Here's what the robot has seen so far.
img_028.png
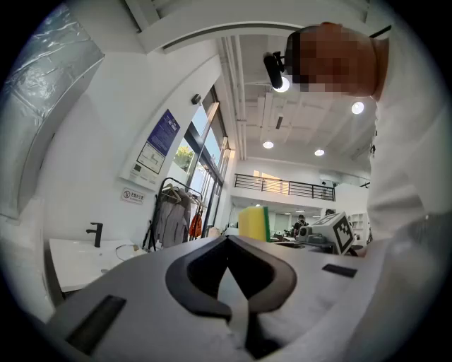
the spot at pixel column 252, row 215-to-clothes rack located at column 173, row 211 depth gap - 1.10 m
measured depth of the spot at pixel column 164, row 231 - 1.19 m
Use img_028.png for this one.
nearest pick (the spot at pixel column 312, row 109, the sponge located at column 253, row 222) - The sponge located at column 253, row 222
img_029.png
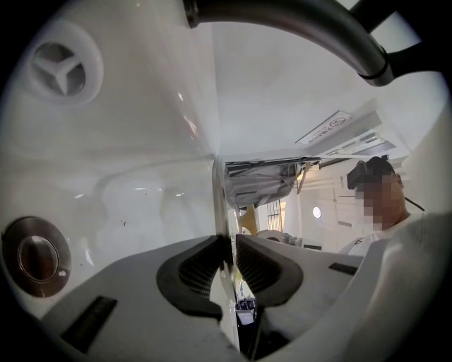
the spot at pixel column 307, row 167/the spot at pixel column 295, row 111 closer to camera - The spot at pixel column 295, row 111
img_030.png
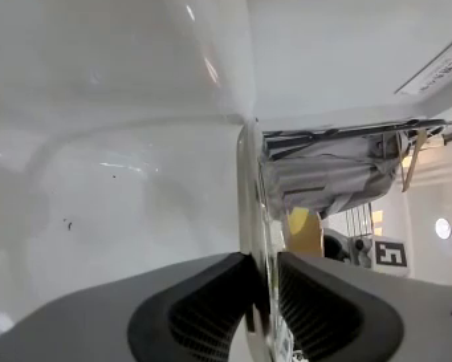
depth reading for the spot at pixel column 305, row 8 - 0.15 m
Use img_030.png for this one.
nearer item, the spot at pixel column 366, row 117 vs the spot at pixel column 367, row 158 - The spot at pixel column 366, row 117
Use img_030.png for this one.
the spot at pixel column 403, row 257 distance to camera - 0.24 m
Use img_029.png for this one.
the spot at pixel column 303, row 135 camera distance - 0.36 m
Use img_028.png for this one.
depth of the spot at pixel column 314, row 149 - 4.78 m
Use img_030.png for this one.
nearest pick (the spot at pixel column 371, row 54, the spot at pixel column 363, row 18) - The spot at pixel column 363, row 18
